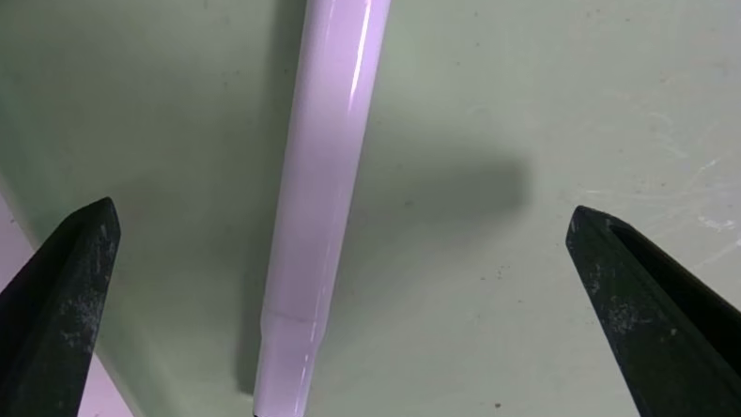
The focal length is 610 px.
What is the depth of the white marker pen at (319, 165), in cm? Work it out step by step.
Actual size ≈ 1.6 cm
Endpoints: (285, 161), (357, 171)
Size in pixels = √((357 - 285)² + (171 - 161)²) = 73 px
Distance from the camera = focal length · actual size / size in pixels = 610 · 1.6 / 73 = 13.4 cm
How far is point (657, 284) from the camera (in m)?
0.10
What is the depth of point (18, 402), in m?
0.08
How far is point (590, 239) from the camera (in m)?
0.11
